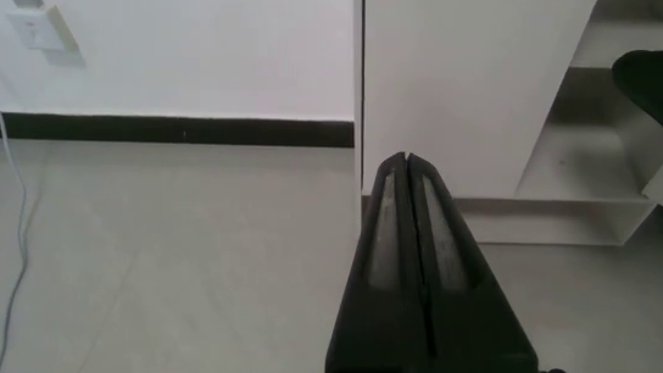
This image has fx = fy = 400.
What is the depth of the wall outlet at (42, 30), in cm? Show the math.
Physical size: about 6.3 cm
Opposite edges: (42, 7), (42, 49)
Size in pixels = 49 - 7 = 42 px
Distance from the camera = focal length * physical size / size in pixels = 400 * 6.3 / 42 = 60.0 cm
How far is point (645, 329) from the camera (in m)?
0.569
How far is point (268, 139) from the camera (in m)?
0.728
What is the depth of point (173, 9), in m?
0.576
